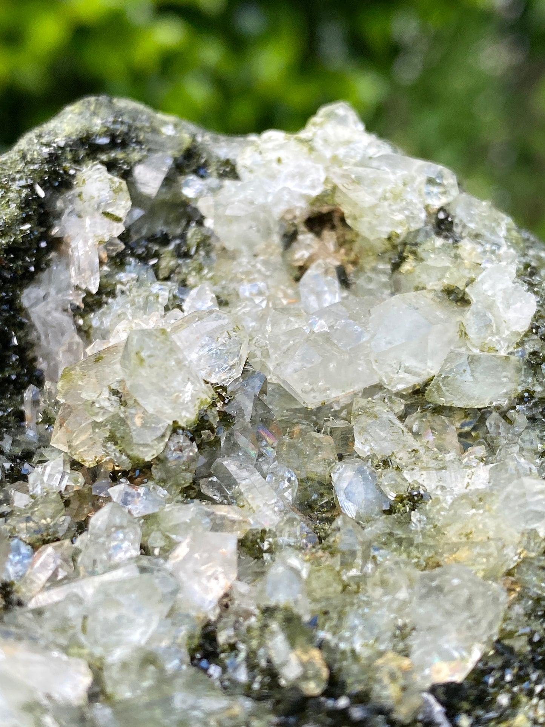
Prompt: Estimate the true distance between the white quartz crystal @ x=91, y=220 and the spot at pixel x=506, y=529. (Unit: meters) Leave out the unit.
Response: 0.049

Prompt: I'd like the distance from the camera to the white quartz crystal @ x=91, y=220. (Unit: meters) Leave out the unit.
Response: 0.099

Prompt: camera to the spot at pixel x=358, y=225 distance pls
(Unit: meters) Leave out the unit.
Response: 0.104

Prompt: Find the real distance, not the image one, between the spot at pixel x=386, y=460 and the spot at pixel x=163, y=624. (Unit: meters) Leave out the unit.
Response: 0.026

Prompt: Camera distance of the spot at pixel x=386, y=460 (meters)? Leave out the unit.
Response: 0.093

